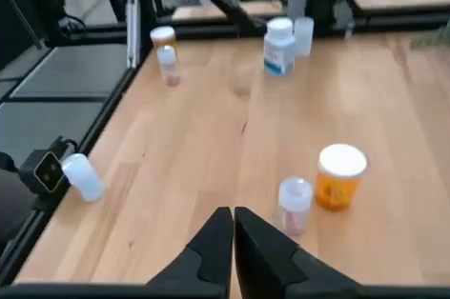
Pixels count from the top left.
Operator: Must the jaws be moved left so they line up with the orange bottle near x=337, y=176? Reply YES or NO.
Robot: NO
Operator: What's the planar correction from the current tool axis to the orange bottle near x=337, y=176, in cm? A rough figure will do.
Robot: 12 right and 6 down
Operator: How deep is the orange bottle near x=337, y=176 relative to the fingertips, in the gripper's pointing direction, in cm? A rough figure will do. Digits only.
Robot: 19
